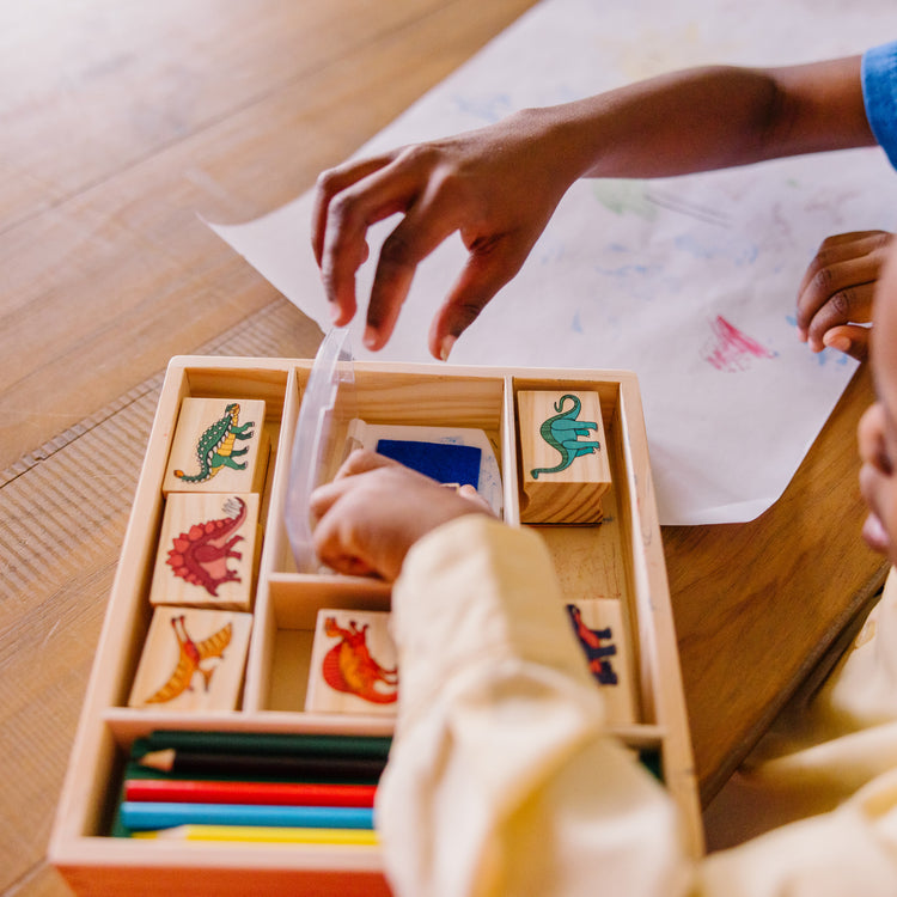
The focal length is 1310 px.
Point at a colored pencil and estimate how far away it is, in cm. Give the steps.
Pixel: (239, 815)
Edges: (120, 815), (371, 817)
Apparent size = sqrt((371 - 120)^2 + (817 - 815)^2) = 251 px
Real size: about 7.6 cm
Depth = focal length * real size / apparent size = 1310 * 7.6 / 251 = 39.7 cm
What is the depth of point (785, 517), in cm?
51.6
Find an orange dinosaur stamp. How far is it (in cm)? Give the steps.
Pixel: (193, 660)
Edges: (128, 703), (251, 620)
Apparent size = sqrt((251 - 128)^2 + (703 - 620)^2) = 148 px
Real size: about 4.9 cm
Depth = focal length * real size / apparent size = 1310 * 4.9 / 148 = 43.4 cm
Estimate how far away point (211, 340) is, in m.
0.57
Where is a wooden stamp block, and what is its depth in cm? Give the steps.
Pixel: (561, 457)
Edges: (557, 392), (566, 523)
Apparent size = sqrt((566 - 557)^2 + (523 - 392)^2) = 131 px
Real size: about 4.9 cm
Depth = focal length * real size / apparent size = 1310 * 4.9 / 131 = 49.0 cm
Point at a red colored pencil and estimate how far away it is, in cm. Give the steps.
Pixel: (249, 793)
Edges: (124, 788), (373, 795)
Apparent size = sqrt((373 - 124)^2 + (795 - 788)^2) = 249 px
Real size: about 7.6 cm
Depth = focal length * real size / apparent size = 1310 * 7.6 / 249 = 40.0 cm
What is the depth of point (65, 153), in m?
0.64
